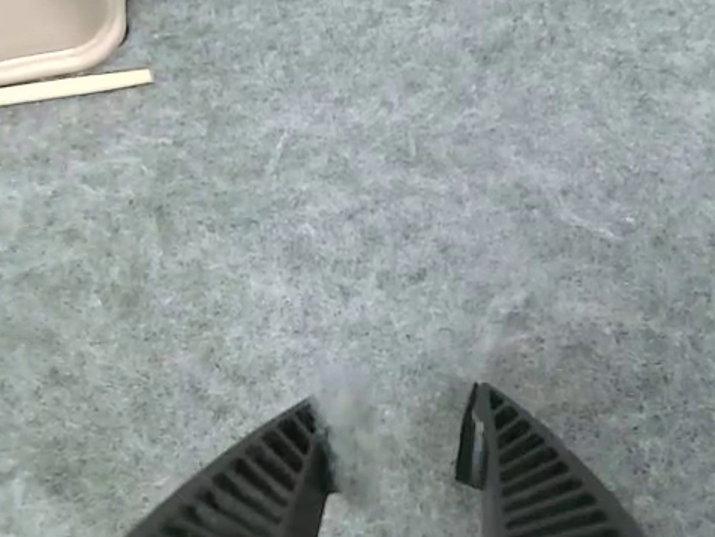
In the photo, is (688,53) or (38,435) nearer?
(38,435)

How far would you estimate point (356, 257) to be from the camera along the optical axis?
204 millimetres

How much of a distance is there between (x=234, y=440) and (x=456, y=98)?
129 mm

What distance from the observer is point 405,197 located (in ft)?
0.692

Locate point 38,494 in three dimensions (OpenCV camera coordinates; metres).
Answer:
(-0.085, 0.060, 0.184)

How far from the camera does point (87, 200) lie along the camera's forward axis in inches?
8.91

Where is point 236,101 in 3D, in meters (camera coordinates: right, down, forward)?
(-0.041, -0.057, 0.238)

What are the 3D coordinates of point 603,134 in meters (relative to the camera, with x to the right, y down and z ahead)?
(0.078, -0.042, 0.211)

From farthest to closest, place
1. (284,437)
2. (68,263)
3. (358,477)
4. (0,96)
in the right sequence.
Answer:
(0,96) > (68,263) > (358,477) > (284,437)

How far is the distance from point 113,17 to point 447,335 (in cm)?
17.4

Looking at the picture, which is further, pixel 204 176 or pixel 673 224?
pixel 204 176

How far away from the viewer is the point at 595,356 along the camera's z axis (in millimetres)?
179

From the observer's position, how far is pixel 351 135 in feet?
0.737

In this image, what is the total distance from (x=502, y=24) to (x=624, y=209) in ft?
0.272

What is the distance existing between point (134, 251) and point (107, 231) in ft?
0.040

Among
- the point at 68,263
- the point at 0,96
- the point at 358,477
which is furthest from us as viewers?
the point at 0,96

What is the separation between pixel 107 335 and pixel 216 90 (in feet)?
0.304

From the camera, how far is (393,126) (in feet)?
0.735

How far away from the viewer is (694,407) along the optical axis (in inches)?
6.68

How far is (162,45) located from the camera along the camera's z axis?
25.5 centimetres

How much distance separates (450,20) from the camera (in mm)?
242

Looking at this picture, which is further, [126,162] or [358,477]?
[126,162]

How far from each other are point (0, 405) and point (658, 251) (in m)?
0.192
